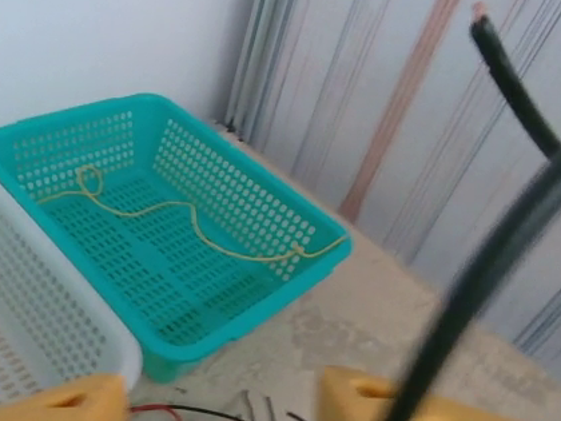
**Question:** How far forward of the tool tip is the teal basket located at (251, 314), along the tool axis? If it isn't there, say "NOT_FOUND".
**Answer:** 283 millimetres

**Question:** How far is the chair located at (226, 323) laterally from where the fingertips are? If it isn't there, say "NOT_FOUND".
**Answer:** NOT_FOUND

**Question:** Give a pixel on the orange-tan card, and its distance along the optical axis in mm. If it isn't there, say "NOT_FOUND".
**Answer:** NOT_FOUND

